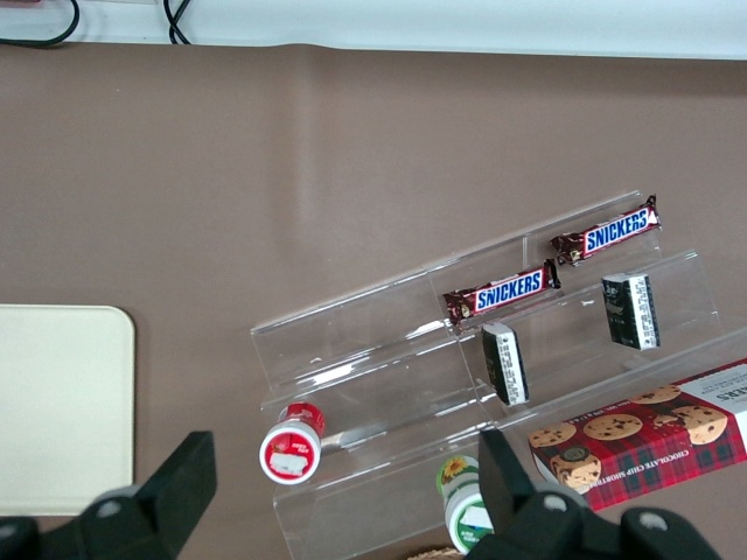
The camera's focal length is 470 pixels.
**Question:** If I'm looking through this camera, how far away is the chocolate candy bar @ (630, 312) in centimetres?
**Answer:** Around 44.8 cm.

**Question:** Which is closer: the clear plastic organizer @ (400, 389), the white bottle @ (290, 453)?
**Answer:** The white bottle.

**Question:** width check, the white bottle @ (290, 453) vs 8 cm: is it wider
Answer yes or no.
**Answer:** No.

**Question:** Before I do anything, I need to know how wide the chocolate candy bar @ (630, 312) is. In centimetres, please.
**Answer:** Around 4.4 cm.

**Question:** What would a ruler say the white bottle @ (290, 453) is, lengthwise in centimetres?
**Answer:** Around 7.7 cm.

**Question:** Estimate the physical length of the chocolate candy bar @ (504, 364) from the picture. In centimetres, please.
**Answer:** Around 8.0 cm.

